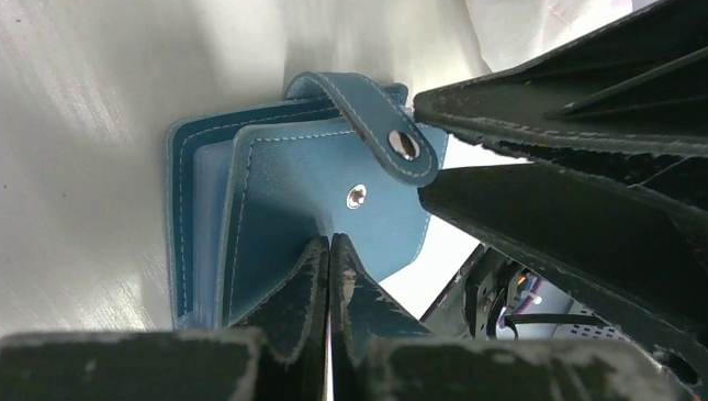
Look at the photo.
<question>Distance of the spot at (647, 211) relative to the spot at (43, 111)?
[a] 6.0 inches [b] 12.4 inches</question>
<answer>a</answer>
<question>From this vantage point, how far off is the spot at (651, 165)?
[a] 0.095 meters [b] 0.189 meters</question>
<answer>a</answer>
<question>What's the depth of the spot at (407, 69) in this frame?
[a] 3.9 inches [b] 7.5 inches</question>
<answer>b</answer>
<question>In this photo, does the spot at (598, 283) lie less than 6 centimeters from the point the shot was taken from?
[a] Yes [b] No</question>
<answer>b</answer>
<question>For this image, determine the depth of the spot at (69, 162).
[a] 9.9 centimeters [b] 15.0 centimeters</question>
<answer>a</answer>
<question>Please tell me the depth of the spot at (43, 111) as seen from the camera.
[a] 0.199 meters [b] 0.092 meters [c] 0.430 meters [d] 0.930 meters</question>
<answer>b</answer>
